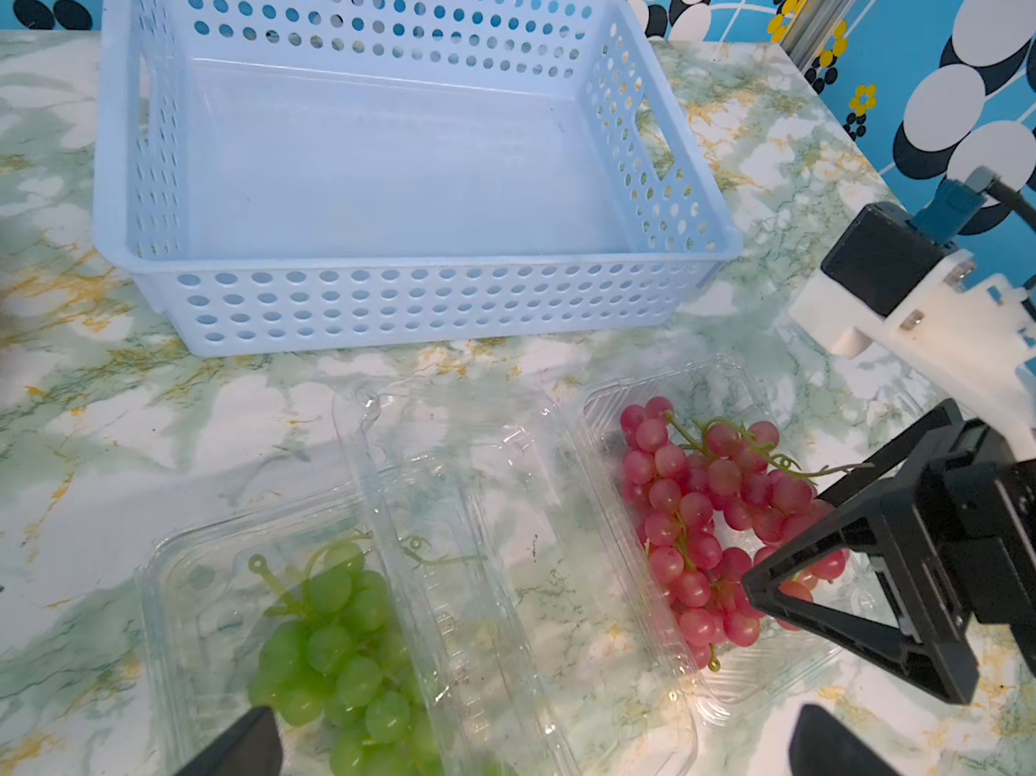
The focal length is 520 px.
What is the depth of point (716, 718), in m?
0.293
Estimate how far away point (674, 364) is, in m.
0.389
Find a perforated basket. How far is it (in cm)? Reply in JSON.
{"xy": [373, 172], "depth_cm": 37.9}
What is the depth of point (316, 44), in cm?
39.0
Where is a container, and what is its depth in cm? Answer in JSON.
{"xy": [710, 390], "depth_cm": 38.9}
